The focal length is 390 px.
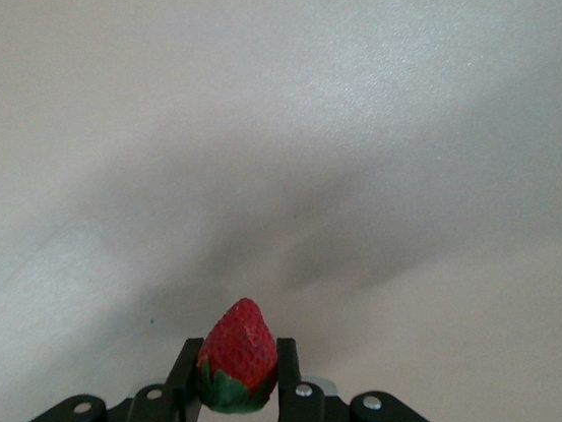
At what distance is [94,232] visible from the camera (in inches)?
8.09

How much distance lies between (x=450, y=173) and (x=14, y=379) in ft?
0.883

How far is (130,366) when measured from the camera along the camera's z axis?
0.719ft

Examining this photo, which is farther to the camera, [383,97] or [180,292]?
[180,292]

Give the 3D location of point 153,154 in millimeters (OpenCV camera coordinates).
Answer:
(-64, -29, 197)

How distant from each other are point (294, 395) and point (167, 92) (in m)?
0.148

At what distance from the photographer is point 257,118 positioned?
0.192m

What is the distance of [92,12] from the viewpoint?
18.5 centimetres

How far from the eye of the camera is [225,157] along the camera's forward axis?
19.6 cm

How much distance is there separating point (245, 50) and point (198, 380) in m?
0.145

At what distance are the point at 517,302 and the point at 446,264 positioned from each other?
0.042 metres

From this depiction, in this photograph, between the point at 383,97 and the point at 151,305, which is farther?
the point at 151,305

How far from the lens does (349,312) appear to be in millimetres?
208

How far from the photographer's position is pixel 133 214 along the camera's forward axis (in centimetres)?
20.3

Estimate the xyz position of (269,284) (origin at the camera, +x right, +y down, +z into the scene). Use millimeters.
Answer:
(-6, 38, 207)

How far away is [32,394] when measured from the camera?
0.739 ft

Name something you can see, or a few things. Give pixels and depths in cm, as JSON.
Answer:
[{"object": "red strawberry", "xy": [238, 354], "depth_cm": 13.2}]
